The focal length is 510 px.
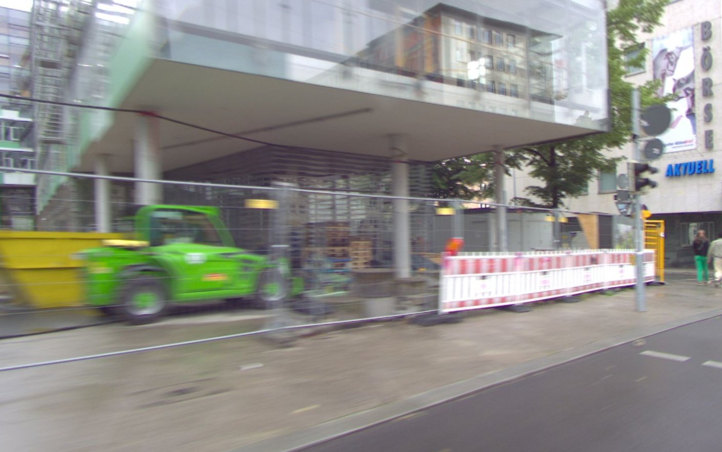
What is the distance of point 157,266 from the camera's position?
8.39 metres

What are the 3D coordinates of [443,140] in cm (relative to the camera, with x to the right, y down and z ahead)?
(282, -280, 1723)

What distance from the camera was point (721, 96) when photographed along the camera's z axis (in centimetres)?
2423

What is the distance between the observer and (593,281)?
12.2m

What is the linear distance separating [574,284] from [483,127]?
5549 millimetres

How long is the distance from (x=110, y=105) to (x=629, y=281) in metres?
13.8

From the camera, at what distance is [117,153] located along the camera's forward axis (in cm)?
1813

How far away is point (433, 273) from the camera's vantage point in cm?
972

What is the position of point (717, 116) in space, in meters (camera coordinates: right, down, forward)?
(17.42, -5.14, 24.39)

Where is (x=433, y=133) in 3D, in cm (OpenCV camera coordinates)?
(229, -279, 1591)

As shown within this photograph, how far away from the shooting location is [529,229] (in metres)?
24.0

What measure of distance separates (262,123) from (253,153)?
579 cm

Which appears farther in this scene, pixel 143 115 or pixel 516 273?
pixel 143 115

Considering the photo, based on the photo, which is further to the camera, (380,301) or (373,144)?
(373,144)

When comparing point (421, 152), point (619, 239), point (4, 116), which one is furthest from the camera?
point (4, 116)

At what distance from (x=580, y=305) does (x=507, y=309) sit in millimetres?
1904

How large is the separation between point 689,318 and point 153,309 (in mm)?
9122

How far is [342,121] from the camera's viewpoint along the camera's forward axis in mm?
13719

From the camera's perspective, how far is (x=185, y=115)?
41.2 feet

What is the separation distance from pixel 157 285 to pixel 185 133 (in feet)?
24.9

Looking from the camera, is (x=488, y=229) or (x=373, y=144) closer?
(x=373, y=144)

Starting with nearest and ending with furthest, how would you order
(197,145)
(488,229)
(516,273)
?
(516,273)
(197,145)
(488,229)

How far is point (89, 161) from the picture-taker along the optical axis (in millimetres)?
19922
